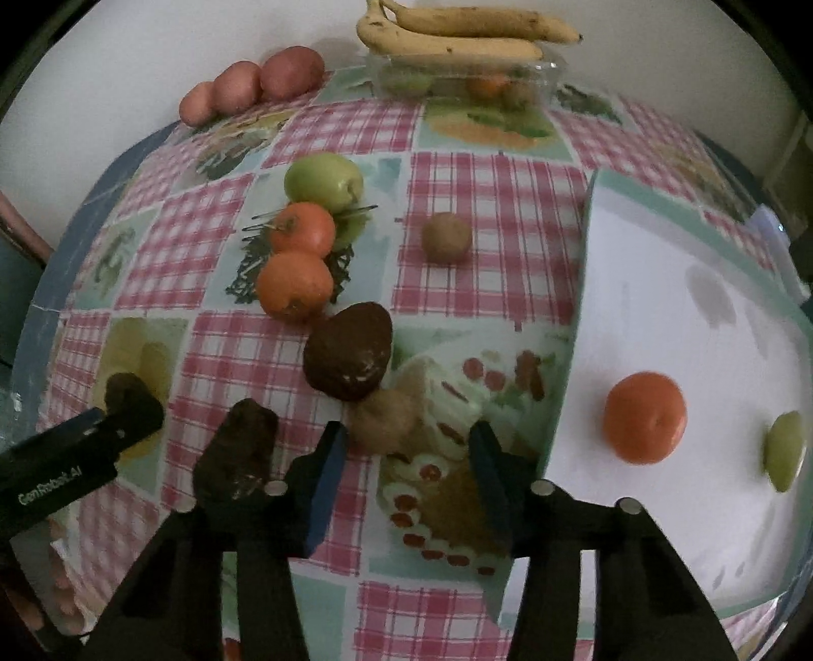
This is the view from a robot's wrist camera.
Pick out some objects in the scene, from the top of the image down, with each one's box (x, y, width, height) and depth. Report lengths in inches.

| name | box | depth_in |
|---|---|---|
| green apple | [284, 152, 80, 62] | 5.8 |
| red tomato | [269, 202, 67, 57] | 5.5 |
| round brown fruit | [422, 212, 51, 52] | 5.5 |
| red tomato | [603, 372, 84, 92] | 3.6 |
| round brown fruit | [349, 389, 69, 66] | 4.4 |

